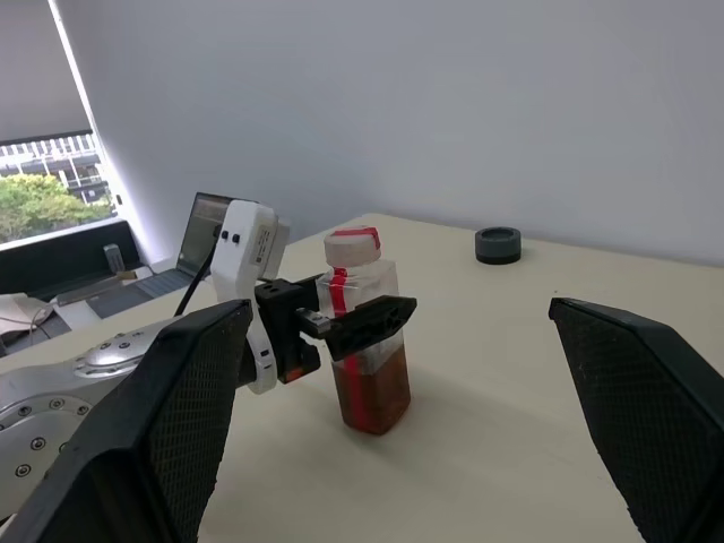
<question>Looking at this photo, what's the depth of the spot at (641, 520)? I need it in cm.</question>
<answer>7.1 cm</answer>
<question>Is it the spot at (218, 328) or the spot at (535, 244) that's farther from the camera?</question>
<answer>The spot at (535, 244)</answer>
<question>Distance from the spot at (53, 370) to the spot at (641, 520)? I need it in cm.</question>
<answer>27.3 cm</answer>
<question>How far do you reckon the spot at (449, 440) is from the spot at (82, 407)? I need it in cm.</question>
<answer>24.8 cm</answer>
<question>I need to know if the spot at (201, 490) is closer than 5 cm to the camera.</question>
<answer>No</answer>
